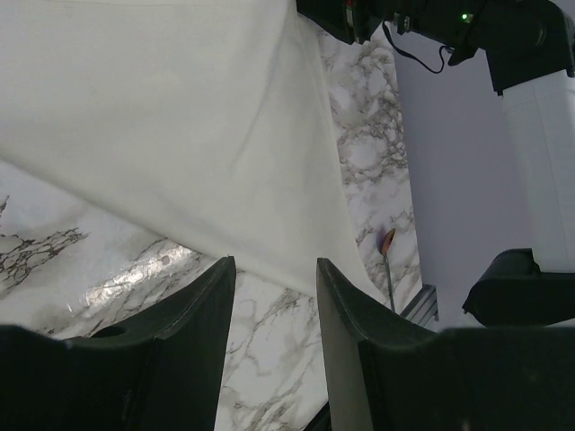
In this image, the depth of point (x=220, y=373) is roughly 11 cm.
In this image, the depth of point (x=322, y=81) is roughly 47 cm.
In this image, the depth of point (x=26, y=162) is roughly 25 cm.
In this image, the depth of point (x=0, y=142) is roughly 24 cm.
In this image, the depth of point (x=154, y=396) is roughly 6 cm.
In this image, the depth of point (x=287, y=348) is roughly 47 cm.
